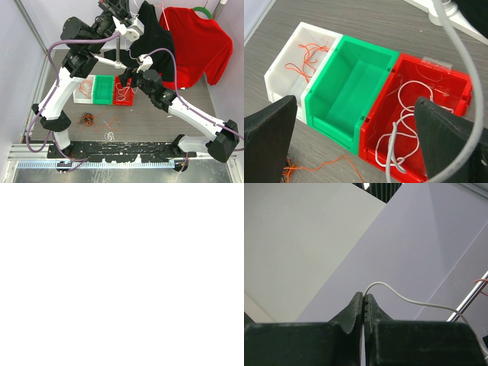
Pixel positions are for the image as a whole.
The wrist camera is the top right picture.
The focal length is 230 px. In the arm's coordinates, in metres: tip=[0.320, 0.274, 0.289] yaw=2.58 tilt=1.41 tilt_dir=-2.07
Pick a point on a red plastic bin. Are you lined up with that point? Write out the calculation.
Red plastic bin: at (381, 102)
Spot straight below the gripper: (413, 162)
Offset right in the picture ≈ -0.030 m
Offset up in the picture ≈ 0.079 m
Picture right, in the arm's axes = (cos(yaw), sin(yaw)) = (cos(2.58), sin(2.58)) = (-0.846, 0.533)
Picture up, in the arm's axes = (-sin(yaw), cos(yaw)) = (-0.533, -0.846)
Move = offset right × picture right + offset up × picture up = -0.030 × (-0.846, 0.533) + 0.079 × (-0.533, -0.846) = (-0.017, -0.083) m
Target = tip + move = (0.320, 0.274) + (-0.017, -0.083) = (0.303, 0.191) m
Distance to move = √((-0.017)² + (-0.083)²) = 0.085 m
Lined up (within 0.02 m)? 0.085 ≥ 0.02, so no
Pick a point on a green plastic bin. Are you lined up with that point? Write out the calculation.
Green plastic bin: at (333, 128)
Spot straight below the gripper: (413, 162)
Offset right in the picture ≈ -0.125 m
Offset up in the picture ≈ 0.057 m
Picture right, in the arm's axes = (cos(yaw), sin(yaw)) = (cos(2.58), sin(2.58)) = (-0.846, 0.533)
Picture up, in the arm's axes = (-sin(yaw), cos(yaw)) = (-0.533, -0.846)
Move = offset right × picture right + offset up × picture up = -0.125 × (-0.846, 0.533) + 0.057 × (-0.533, -0.846) = (0.075, -0.115) m
Target = tip + move = (0.320, 0.274) + (0.075, -0.115) = (0.395, 0.159) m
Distance to move = √(0.075² + (-0.115)²) = 0.137 m
Lined up (within 0.02 m)? 0.137 ≥ 0.02, so no
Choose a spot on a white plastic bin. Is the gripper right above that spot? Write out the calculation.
White plastic bin: at (276, 82)
Spot straight below the gripper: (413, 162)
Offset right in the picture ≈ -0.260 m
Offset up in the picture ≈ 0.165 m
Picture right, in the arm's axes = (cos(yaw), sin(yaw)) = (cos(2.58), sin(2.58)) = (-0.846, 0.533)
Picture up, in the arm's axes = (-sin(yaw), cos(yaw)) = (-0.533, -0.846)
Move = offset right × picture right + offset up × picture up = -0.260 × (-0.846, 0.533) + 0.165 × (-0.533, -0.846) = (0.132, -0.278) m
Target = tip + move = (0.320, 0.274) + (0.132, -0.278) = (0.452, -0.004) m
Distance to move = √(0.132² + (-0.278)²) = 0.308 m
Lined up (within 0.02 m)? 0.308 ≥ 0.02, so no
